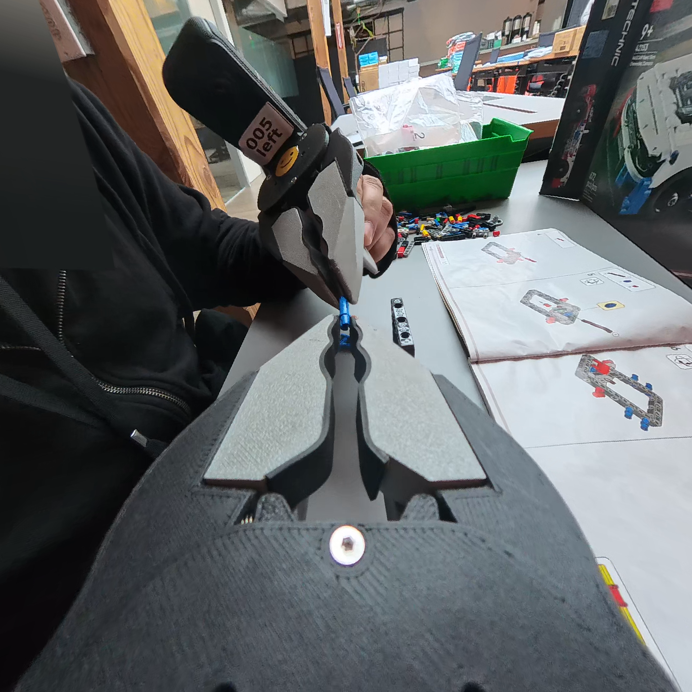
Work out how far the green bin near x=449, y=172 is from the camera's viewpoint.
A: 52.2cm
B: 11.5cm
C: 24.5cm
A
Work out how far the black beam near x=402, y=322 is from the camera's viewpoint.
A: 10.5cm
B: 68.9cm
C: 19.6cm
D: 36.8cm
C
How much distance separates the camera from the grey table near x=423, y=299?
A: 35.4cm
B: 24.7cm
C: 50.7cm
A
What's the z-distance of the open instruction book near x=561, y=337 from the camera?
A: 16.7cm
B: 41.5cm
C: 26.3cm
C
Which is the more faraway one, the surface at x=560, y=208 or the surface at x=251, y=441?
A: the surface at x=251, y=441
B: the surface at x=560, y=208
B
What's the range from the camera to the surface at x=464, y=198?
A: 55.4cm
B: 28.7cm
A
